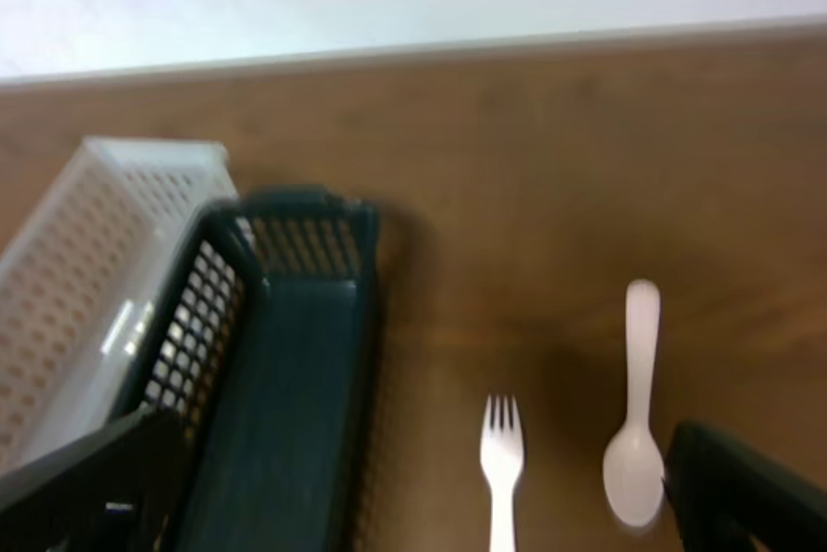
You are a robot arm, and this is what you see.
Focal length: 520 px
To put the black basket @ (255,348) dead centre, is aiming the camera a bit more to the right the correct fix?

no

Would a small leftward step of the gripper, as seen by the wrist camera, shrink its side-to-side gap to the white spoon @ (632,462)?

no

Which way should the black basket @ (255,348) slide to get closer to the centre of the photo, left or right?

right

